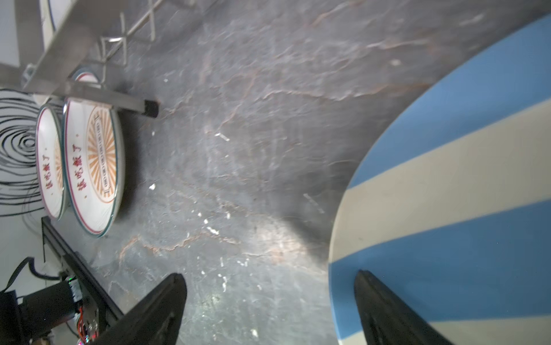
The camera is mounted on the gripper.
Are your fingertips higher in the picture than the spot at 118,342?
yes

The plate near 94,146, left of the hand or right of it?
left

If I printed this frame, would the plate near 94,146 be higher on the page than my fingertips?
yes

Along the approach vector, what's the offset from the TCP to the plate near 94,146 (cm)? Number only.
20.6

